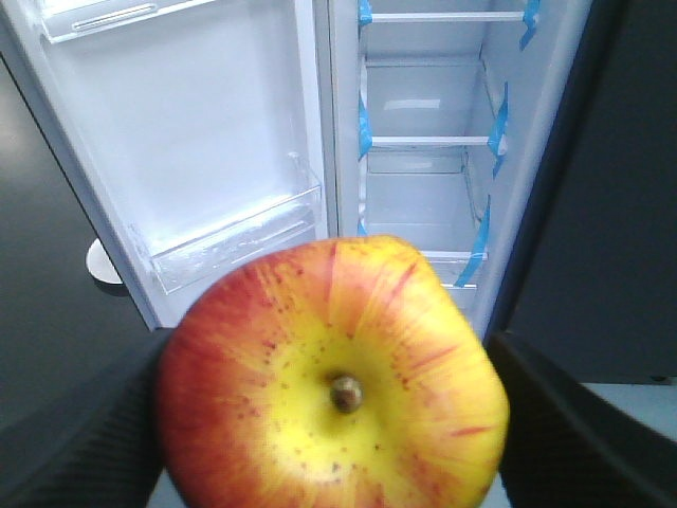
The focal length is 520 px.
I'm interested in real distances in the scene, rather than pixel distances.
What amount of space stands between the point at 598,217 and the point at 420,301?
94.1 centimetres

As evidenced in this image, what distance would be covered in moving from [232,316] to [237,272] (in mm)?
11

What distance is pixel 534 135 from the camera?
0.911 m

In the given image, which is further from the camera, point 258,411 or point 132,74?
point 132,74

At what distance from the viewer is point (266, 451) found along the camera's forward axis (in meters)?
0.091

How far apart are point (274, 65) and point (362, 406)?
0.661 m

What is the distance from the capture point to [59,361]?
1.470 m

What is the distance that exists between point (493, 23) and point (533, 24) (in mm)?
310

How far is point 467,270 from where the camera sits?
4.022ft

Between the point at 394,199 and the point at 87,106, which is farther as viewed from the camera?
the point at 394,199

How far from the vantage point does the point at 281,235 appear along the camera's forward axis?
83.1 centimetres

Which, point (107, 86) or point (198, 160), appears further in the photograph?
point (198, 160)

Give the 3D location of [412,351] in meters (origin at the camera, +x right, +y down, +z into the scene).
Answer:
(0.013, 0.021, 0.094)

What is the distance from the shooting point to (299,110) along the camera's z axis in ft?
2.452

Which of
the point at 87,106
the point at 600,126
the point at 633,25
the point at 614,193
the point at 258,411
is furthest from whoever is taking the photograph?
the point at 614,193

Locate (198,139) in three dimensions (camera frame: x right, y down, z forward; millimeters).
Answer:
(-188, -134, 705)

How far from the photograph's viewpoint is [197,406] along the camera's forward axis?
94 millimetres

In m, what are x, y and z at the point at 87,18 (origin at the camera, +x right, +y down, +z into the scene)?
(-0.237, -0.209, 0.498)

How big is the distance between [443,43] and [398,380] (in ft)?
4.258

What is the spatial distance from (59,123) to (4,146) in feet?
6.462

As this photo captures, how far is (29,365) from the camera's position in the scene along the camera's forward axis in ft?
4.815

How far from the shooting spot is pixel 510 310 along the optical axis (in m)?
1.171

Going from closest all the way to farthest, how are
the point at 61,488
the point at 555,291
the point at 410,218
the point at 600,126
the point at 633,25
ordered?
1. the point at 61,488
2. the point at 633,25
3. the point at 600,126
4. the point at 555,291
5. the point at 410,218
